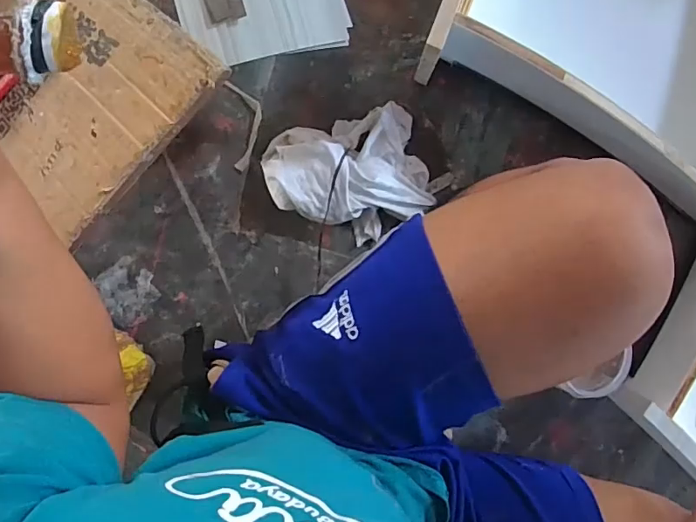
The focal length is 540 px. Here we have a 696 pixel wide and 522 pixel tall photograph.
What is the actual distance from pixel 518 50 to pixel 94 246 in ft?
2.303

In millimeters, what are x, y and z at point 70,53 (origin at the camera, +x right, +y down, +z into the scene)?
(-95, -80, 168)

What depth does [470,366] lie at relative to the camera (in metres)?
0.366

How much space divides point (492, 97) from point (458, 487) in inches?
21.16

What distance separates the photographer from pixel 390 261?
15.97 inches

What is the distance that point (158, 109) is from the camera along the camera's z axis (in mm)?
384

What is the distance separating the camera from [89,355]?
31.5 cm

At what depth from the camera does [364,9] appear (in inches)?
29.55

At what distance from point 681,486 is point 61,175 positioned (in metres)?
0.957

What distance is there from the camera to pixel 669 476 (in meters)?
0.714

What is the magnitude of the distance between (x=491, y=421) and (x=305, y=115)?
519 mm

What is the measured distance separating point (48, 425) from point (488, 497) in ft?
1.392

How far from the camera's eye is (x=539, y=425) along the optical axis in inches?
29.75

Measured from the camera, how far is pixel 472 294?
34.4cm

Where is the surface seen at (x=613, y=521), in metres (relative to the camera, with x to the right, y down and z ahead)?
(0.277, 0.227, 0.432)

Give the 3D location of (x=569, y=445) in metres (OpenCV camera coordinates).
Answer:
(0.361, 0.261, 0.753)

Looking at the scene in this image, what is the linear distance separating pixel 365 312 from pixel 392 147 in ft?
1.249

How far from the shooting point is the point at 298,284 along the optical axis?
78.2 centimetres
